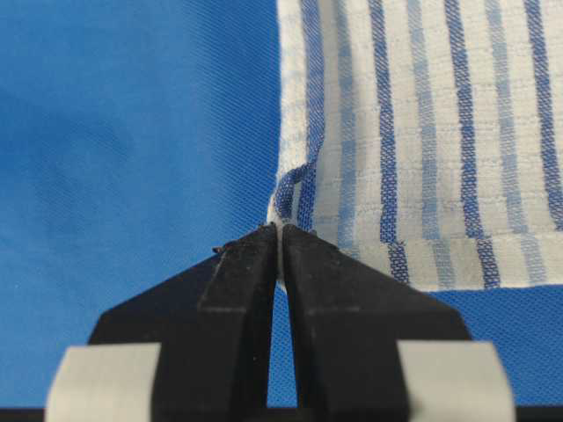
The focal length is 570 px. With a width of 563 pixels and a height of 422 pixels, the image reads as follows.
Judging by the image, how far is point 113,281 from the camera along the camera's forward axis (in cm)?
23.6

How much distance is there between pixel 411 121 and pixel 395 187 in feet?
0.074

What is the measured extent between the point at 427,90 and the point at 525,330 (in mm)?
86

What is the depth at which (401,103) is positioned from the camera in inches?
7.47

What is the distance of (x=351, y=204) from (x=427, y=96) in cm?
4.4

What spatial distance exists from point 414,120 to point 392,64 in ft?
0.068

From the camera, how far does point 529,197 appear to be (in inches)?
7.28

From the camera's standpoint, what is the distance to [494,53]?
0.187 m

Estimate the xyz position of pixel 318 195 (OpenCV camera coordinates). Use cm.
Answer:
(1.3, -0.8, 19.2)

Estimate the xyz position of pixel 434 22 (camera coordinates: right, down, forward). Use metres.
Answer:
(0.052, -0.066, 0.190)

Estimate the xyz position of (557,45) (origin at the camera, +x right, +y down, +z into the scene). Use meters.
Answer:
(0.090, -0.056, 0.185)

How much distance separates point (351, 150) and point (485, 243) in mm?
53

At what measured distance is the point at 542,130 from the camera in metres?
0.185

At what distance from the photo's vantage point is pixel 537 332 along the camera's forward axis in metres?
0.187

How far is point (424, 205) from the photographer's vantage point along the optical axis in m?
0.188

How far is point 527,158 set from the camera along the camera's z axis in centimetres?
18.5

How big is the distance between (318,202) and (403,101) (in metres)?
0.044

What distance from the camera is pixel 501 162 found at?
0.610ft
